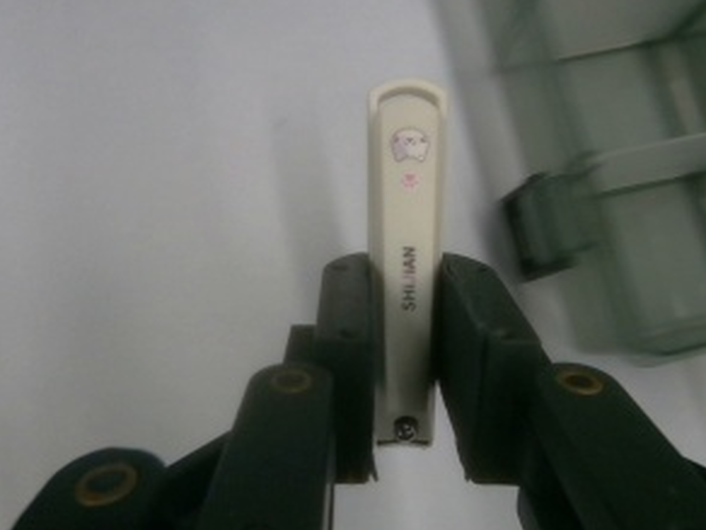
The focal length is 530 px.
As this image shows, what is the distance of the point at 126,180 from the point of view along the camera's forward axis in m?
0.162

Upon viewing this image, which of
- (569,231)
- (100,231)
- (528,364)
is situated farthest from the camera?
(100,231)

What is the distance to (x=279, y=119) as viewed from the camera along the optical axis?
16.7cm

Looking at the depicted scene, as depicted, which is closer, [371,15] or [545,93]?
[545,93]

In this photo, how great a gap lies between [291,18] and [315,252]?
0.080 m

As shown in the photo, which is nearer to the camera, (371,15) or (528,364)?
(528,364)

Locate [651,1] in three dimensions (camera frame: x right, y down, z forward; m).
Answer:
(0.087, -0.077, 0.152)

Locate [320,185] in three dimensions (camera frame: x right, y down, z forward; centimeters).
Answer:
(-1.0, -2.5, 16.4)

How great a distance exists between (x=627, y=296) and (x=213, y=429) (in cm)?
11.5

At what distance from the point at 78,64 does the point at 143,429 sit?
116 millimetres

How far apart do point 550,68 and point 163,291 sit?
0.404 ft

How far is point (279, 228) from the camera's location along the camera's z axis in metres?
0.161

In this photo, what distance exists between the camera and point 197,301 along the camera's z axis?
0.157 metres

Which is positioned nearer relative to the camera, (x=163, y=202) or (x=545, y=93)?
(x=545, y=93)

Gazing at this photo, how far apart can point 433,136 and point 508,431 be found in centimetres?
4.5

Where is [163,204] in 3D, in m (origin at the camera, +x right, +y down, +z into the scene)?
(-0.058, -0.019, 0.161)

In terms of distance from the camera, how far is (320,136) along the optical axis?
16.7 cm

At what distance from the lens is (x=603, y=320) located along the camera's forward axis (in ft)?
0.438

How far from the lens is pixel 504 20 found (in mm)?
154

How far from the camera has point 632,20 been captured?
160 mm

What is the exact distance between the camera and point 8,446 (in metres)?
0.148

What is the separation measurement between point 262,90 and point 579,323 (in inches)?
4.73

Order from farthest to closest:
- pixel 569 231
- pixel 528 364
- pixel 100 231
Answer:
pixel 100 231
pixel 569 231
pixel 528 364
